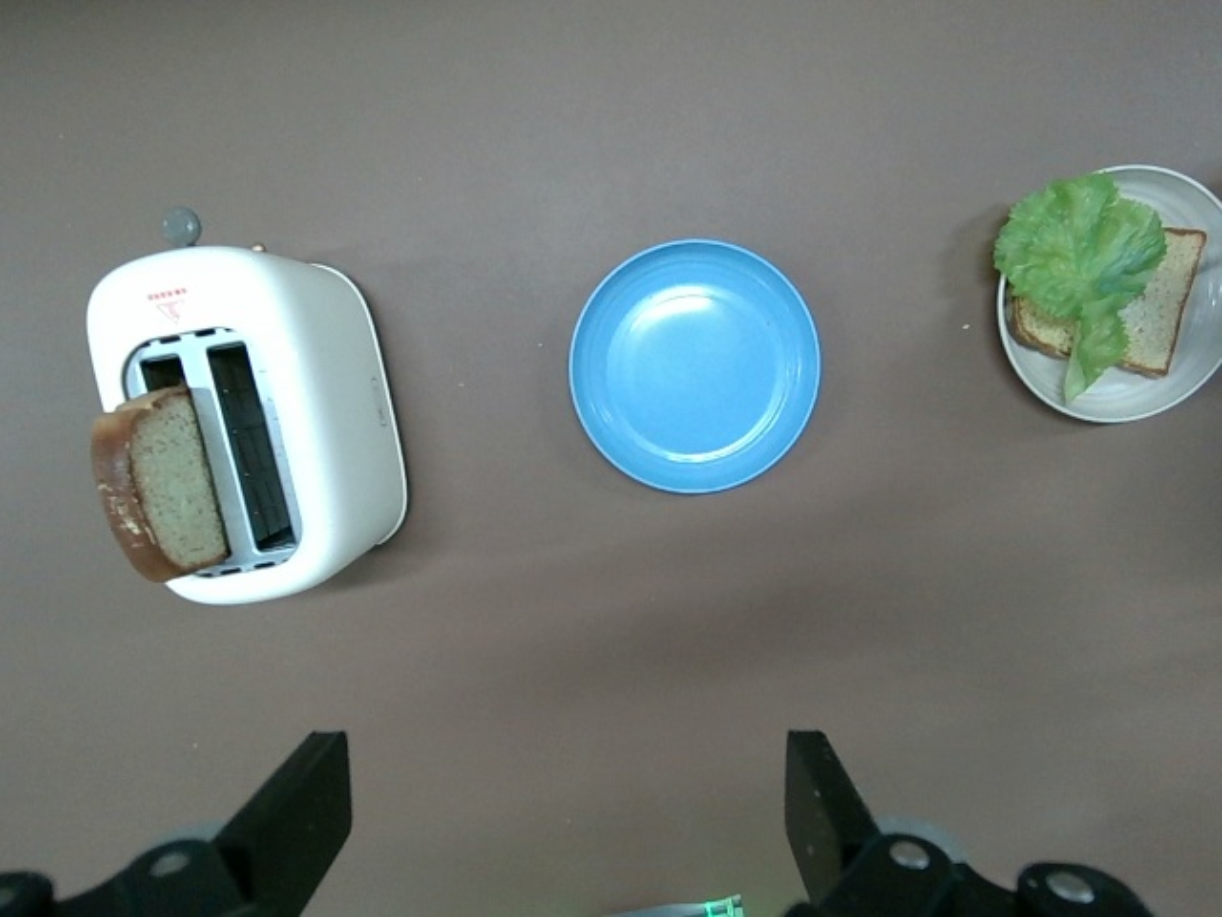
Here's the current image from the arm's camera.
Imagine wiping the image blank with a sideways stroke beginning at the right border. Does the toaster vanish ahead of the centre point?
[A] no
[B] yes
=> [A]
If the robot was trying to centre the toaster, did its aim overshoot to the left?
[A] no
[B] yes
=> [A]
